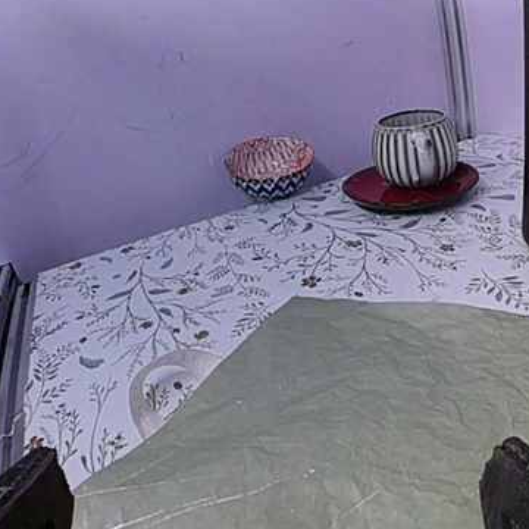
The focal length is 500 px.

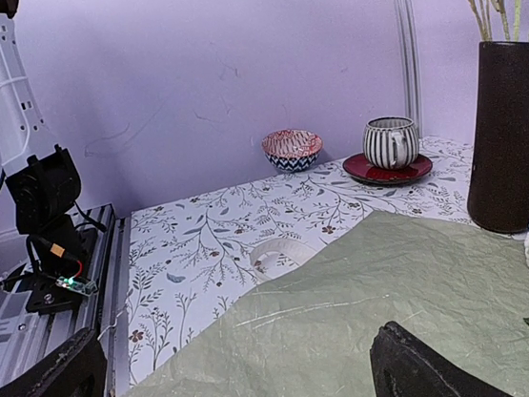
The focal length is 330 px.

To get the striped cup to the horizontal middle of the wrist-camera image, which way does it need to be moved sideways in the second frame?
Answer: Left.
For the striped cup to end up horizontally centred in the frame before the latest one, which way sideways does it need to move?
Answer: Left.
